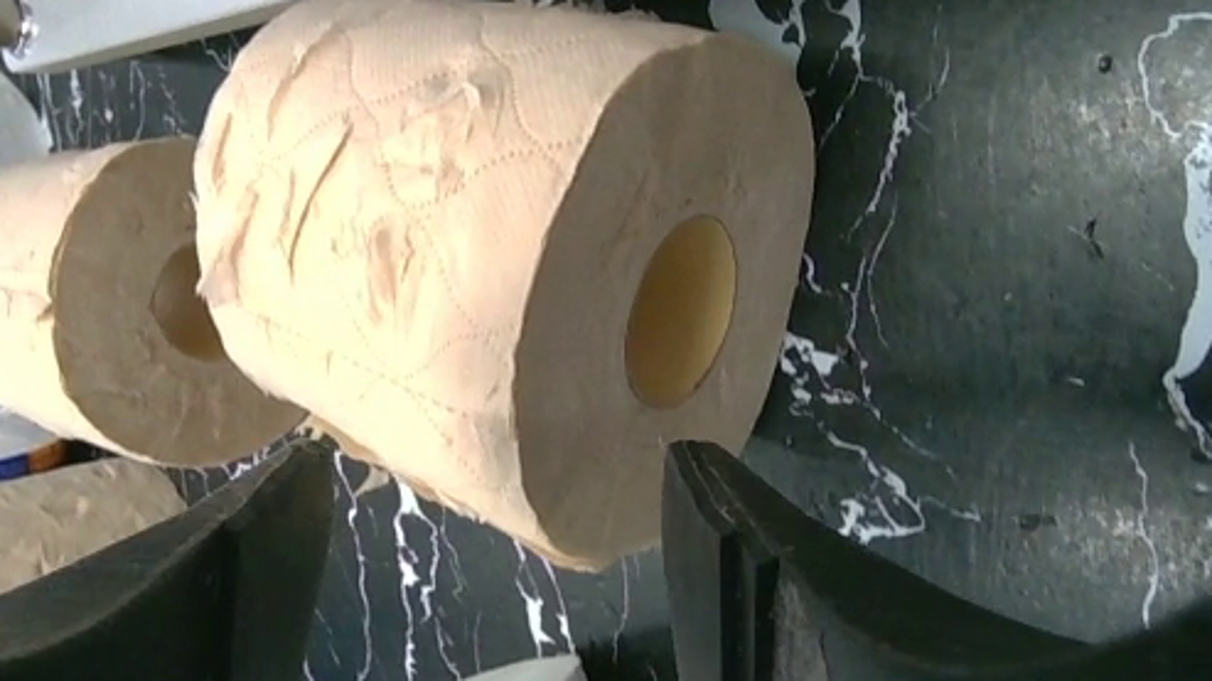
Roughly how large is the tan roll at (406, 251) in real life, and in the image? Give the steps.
True span ~ 14.0 cm
Opposite edges: (198, 210), (782, 327)
Span in pixels = sqrt((782 - 198)**2 + (327 - 210)**2) = 596 px
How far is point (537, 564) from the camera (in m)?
0.32
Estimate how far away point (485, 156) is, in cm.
17.1
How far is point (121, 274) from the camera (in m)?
0.30
